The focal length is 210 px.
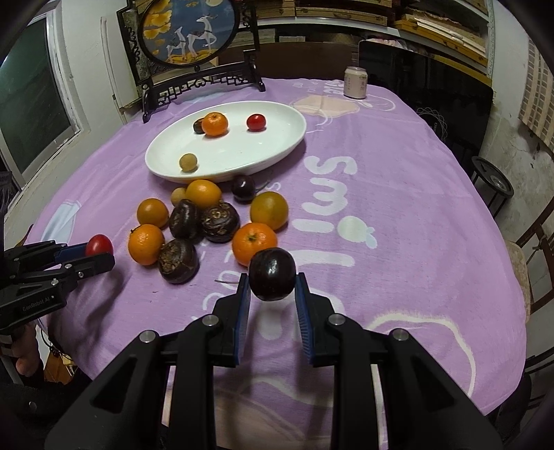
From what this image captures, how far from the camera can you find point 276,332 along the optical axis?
0.141 m

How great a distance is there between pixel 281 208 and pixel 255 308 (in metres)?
0.089

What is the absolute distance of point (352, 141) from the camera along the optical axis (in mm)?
305

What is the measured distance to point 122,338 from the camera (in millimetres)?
133

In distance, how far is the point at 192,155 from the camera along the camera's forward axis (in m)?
0.263

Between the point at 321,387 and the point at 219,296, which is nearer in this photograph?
the point at 321,387

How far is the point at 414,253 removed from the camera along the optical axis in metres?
0.170

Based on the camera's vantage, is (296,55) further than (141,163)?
Yes

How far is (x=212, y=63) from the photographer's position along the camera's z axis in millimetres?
1002

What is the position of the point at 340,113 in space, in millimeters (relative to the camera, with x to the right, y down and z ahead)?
(138, -236, 385)

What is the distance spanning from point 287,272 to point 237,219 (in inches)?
4.14

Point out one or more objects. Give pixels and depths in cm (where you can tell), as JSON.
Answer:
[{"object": "tomato", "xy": [99, 245], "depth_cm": 14.8}, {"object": "black panel", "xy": [426, 90], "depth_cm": 156.1}, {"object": "dark plum", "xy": [272, 273], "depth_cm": 11.0}, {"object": "round painted panel", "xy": [188, 31]}]

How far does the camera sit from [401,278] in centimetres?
15.7

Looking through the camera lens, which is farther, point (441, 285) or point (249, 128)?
point (249, 128)

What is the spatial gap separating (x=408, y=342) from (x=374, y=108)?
511 mm

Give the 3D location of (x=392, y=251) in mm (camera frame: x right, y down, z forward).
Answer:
(110, 24, 176)

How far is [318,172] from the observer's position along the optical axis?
26.0 centimetres

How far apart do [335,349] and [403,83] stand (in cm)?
338.7
